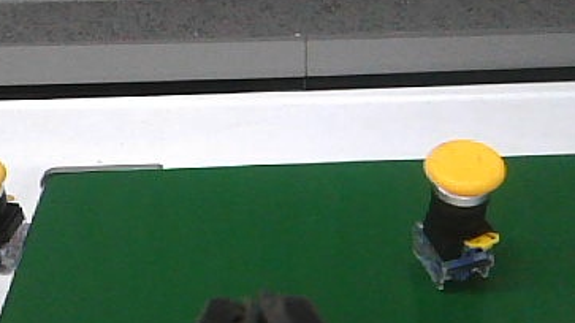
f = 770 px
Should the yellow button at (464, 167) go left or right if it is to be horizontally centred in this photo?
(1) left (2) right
(1) left
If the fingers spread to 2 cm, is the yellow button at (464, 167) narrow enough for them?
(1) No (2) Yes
(1) No
